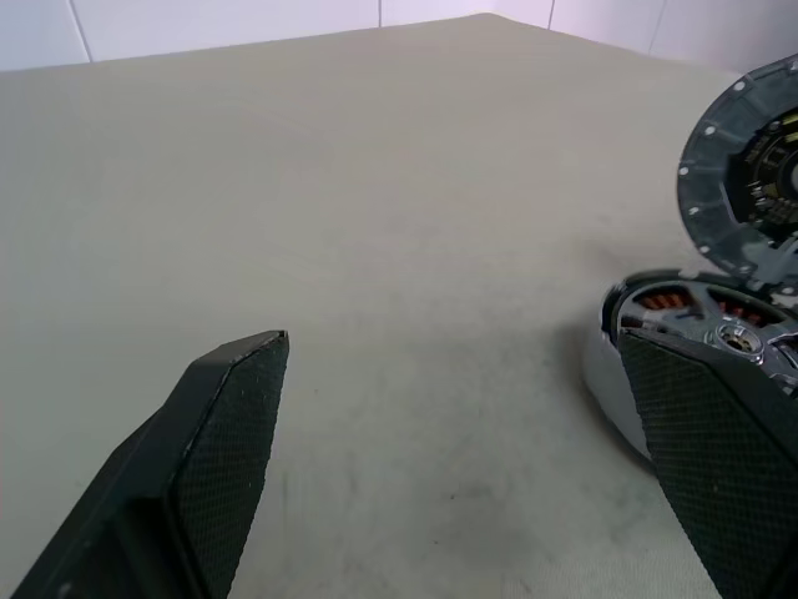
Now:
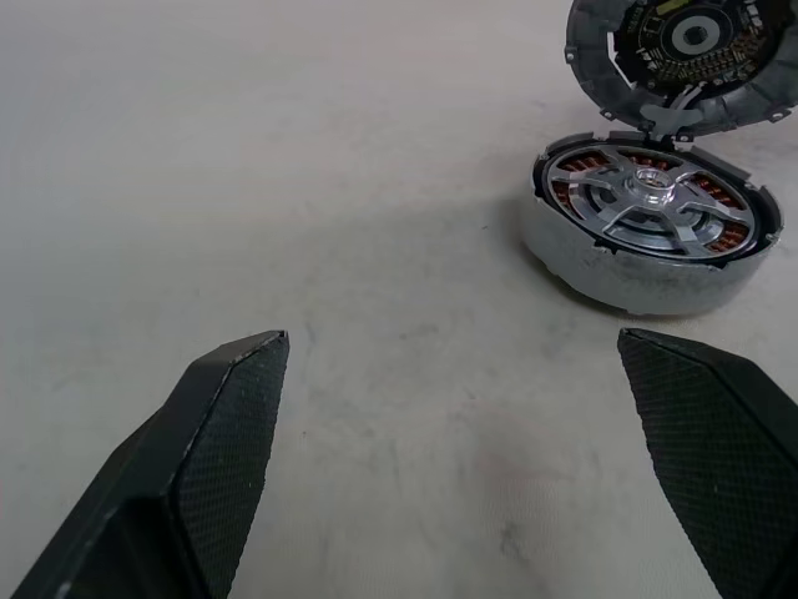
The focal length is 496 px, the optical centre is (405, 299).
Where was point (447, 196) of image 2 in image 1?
[505, 321]
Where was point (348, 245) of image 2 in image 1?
[400, 367]
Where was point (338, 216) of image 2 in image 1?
[392, 332]
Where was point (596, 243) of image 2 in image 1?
hidden
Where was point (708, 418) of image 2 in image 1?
on the gripper
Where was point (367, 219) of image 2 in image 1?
[421, 339]
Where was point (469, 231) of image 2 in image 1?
[527, 364]
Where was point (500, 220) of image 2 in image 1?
[561, 354]
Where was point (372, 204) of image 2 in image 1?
[428, 322]
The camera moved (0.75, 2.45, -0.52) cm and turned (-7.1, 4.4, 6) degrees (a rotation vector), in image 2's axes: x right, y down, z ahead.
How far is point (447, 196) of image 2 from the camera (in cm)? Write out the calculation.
Match in image 1: (505, 321)
Lens distortion: small
Corrected for the turn = (505, 321) rotated by (7.1, -4.4, -6) degrees = (465, 251)
Disparity in y = 251 − 196 = 55 px
Pixels from centre = 251 − 299 = -48 px
Depth = (focal length × move down − pixels from centre × move ahead) / disparity = (496 × 2.45 − (-48) × (-0.52)) / 55 = (1215.2 − 24.96) / 55 = 1190.24 / 55 = 21.6 cm
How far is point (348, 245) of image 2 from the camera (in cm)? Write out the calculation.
Match in image 1: (400, 367)
Lens distortion: small
Corrected for the turn = (400, 367) rotated by (7.1, -4.4, -6) degrees = (366, 307)
Disparity in y = 307 − 245 = 62 px
Pixels from centre = 307 − 299 = 8 px
Depth = (focal length × move down − pixels from centre × move ahead) / disparity = (496 × 2.45 − 8 × (-0.52)) / 62 = (1215.2 − (-4.16)) / 62 = 1219.36 / 62 = 19.7 cm
